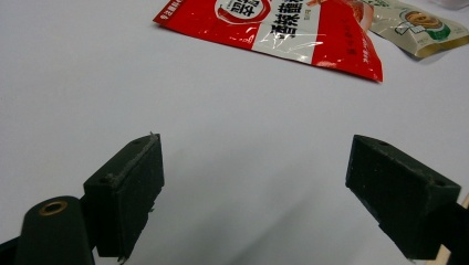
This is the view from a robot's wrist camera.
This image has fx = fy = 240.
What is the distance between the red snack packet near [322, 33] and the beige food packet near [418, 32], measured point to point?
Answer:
A string stretched from the red snack packet near [322, 33] to the beige food packet near [418, 32] would measure 119 millimeters.
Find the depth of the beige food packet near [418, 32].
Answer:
The camera sees the beige food packet near [418, 32] at a depth of 265 millimeters.
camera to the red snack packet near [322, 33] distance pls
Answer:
In this image, the depth of the red snack packet near [322, 33] is roughly 241 millimeters.
